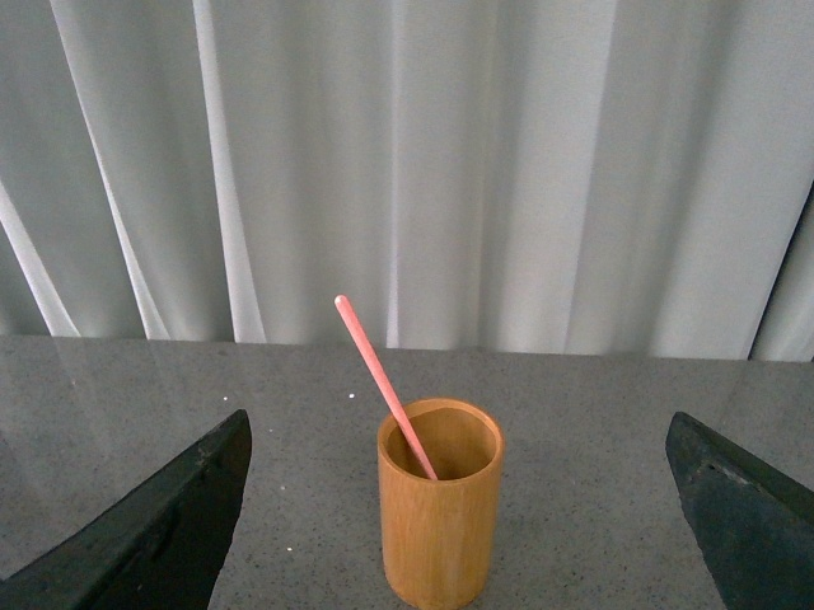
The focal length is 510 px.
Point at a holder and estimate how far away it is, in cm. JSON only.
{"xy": [439, 502], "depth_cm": 29.8}
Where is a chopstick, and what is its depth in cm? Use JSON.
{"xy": [383, 383], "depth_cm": 33.5}
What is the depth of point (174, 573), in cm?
7.4
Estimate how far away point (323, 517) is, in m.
0.426
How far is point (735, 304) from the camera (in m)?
0.604
